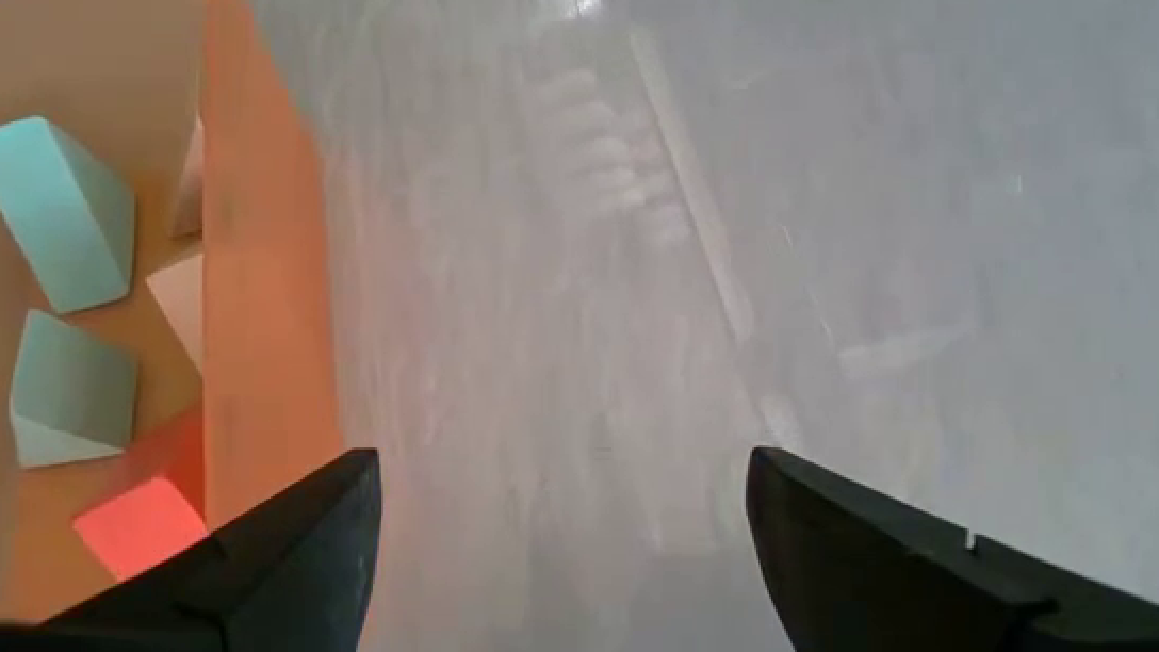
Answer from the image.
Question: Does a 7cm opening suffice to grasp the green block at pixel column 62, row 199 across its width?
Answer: yes

